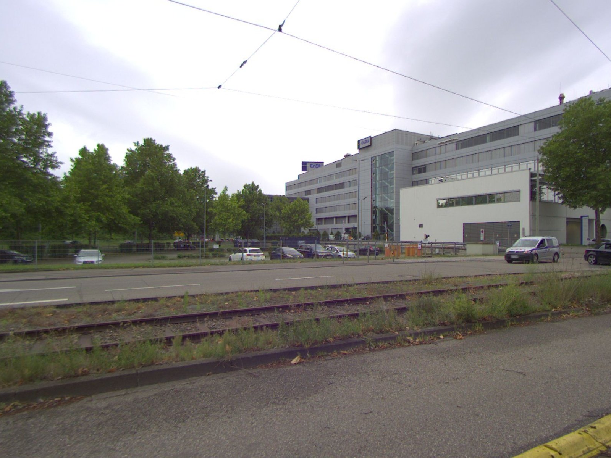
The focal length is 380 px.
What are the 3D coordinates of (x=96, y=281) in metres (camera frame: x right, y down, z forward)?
(-7.39, 1.77, 13.22)

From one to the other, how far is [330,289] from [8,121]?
1432 inches

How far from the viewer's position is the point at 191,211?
6102cm

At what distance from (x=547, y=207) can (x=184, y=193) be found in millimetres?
54453

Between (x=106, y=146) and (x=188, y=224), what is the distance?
18.7m

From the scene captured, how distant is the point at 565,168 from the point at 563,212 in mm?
12121

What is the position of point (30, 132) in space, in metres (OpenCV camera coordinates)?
(-25.11, -8.47, 34.27)

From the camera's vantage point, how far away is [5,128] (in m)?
33.3

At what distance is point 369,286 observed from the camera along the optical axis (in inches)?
473

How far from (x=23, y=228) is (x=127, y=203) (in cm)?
3924

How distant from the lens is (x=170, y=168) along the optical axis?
194ft

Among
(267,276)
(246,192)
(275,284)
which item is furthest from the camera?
(246,192)

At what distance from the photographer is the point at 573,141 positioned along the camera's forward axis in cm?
4361

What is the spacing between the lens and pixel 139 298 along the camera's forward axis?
363 inches

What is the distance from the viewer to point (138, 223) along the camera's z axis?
184ft

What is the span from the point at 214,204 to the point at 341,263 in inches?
2183

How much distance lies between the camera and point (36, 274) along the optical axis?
15262 millimetres

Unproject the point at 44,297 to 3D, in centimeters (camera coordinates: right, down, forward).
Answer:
(-690, 173, 988)

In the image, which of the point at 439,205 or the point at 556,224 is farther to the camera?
the point at 439,205

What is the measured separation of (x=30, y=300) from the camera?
366 inches

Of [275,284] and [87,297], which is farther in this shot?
[275,284]

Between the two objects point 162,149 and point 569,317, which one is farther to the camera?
point 162,149

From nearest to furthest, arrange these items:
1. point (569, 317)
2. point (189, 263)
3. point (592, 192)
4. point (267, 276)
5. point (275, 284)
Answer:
point (569, 317) < point (275, 284) < point (267, 276) < point (189, 263) < point (592, 192)
